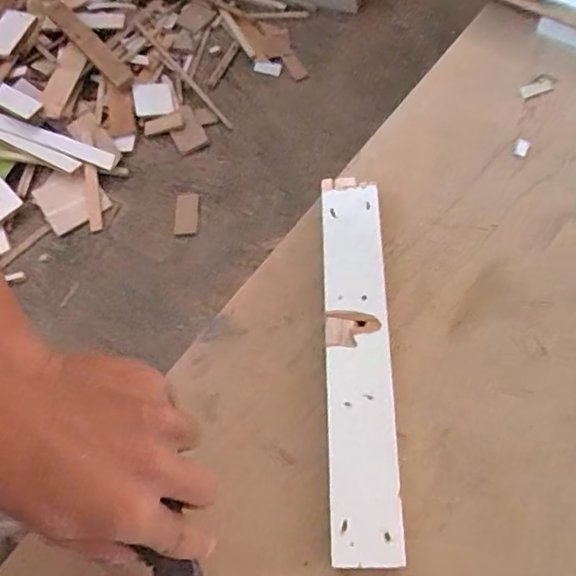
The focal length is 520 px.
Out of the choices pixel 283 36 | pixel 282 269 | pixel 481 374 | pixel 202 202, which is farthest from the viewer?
pixel 283 36

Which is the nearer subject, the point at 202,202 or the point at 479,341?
the point at 479,341

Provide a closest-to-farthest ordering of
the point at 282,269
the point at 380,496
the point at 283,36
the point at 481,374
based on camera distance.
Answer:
the point at 380,496
the point at 481,374
the point at 282,269
the point at 283,36

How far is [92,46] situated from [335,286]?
1.479 metres

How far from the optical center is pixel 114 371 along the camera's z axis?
0.272 m

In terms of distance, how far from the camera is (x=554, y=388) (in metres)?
0.377

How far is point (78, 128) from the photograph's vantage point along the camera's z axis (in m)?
1.469

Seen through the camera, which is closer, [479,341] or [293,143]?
[479,341]

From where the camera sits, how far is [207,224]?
1359mm

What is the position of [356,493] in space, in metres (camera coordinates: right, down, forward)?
(0.045, 0.134, 0.342)

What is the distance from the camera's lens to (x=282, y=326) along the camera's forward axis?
411mm

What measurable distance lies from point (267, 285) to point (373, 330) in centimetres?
9.5

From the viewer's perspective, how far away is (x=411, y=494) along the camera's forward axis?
0.354 m

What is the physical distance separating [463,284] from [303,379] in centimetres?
15.1

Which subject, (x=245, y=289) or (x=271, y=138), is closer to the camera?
(x=245, y=289)

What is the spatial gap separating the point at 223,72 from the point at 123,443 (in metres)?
1.523

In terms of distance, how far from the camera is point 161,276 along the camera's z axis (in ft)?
4.219

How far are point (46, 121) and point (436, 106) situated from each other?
51.19 inches

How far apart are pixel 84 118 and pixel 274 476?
141.6cm

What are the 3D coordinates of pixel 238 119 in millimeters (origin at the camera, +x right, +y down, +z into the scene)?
(-140, -482, 1492)

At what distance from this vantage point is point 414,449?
14.39 inches

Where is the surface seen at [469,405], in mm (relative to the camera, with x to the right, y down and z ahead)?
(130, 84, 373)

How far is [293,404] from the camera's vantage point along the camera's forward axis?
1.264 ft
